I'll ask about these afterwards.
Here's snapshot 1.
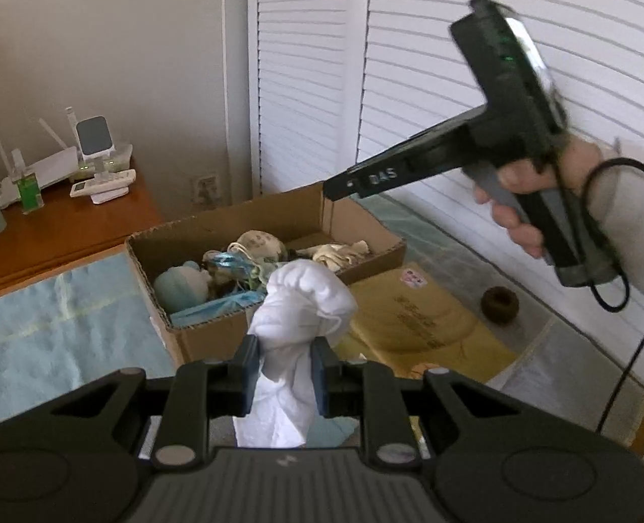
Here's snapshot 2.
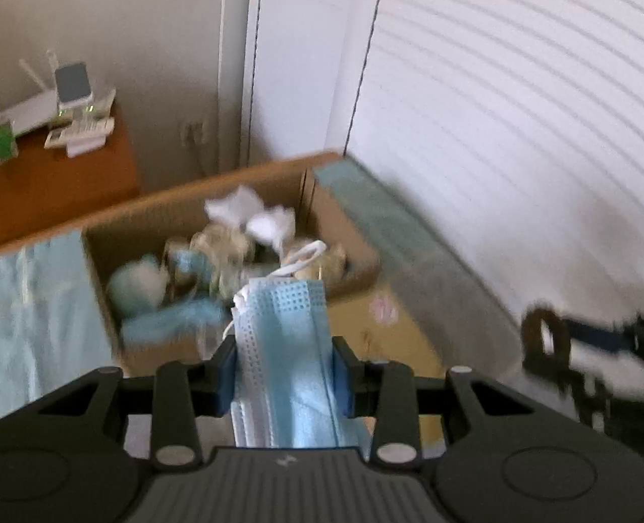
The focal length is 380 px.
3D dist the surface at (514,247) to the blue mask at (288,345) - 12.9 inches
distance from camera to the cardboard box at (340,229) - 13.8 inches
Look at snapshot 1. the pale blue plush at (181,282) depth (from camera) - 11.9 inches
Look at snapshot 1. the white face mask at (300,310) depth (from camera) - 5.8 inches
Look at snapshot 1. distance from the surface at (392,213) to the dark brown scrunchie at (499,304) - 8.0 inches
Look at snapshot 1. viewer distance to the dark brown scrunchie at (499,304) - 14.0 inches
